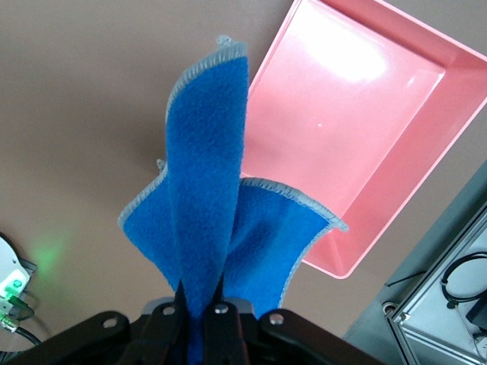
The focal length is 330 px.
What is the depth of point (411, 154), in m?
0.45
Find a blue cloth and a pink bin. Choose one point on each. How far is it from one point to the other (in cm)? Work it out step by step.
Blue cloth: at (205, 223), depth ≈ 12.9 cm
Pink bin: at (363, 94), depth ≈ 47.2 cm
Gap in the image plane ≈ 23.5 cm
Depth gap = 47.2 − 12.9 = 34.3 cm
Straight-line distance = √(gap in the image plane² + depth gap²) = √(23.5² + 34.3²) = 41.6 cm
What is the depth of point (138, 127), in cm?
52.7
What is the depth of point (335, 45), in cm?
45.5
